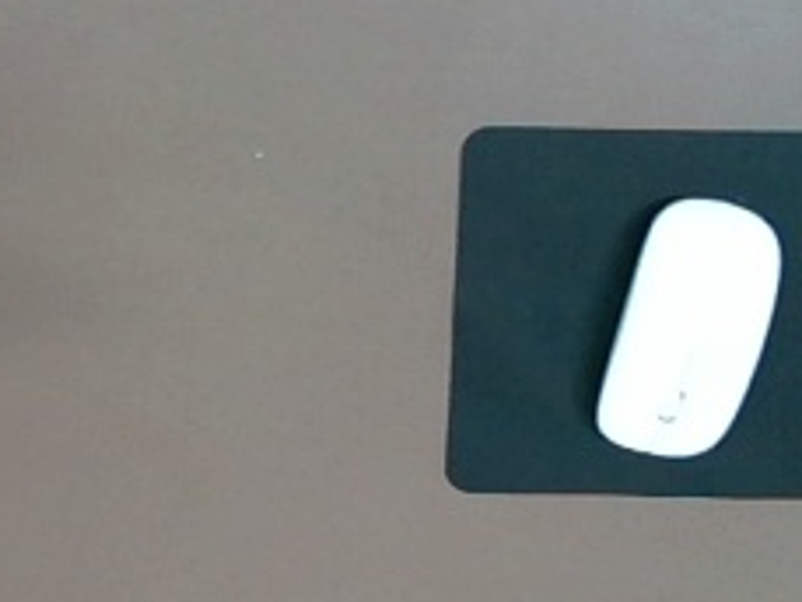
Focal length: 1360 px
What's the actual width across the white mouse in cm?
6.0 centimetres
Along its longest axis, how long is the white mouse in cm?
11.0 centimetres
